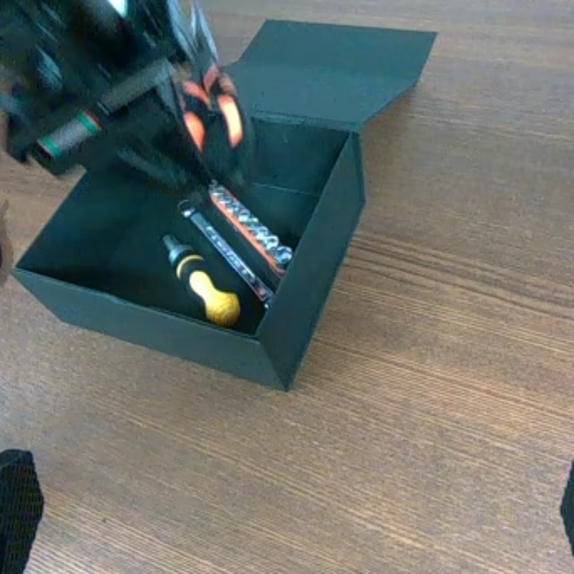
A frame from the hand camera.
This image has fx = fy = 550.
1. Tell me the gap between the fingertips and the yellow-handled screwdriver. Tell me briefly.
The gap between the jaw tips and the yellow-handled screwdriver is about 12.1 inches.
